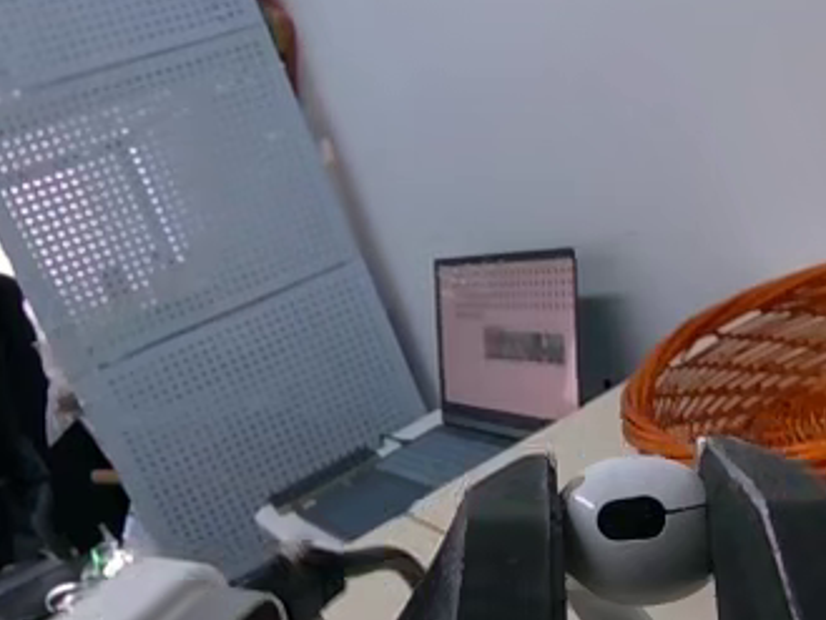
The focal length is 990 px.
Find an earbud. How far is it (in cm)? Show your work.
Location: (636, 510)
Opposite edges: (631, 457), (641, 602)
Size in pixels = √((641 − 631)² + (602 − 457)²) = 145 px
Real size ≈ 1.5 cm
Depth = focal length × real size / size in pixels = 990 × 1.5 / 145 = 10.2 cm
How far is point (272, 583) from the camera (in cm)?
19.5
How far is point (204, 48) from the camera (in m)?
1.309
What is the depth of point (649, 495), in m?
0.099
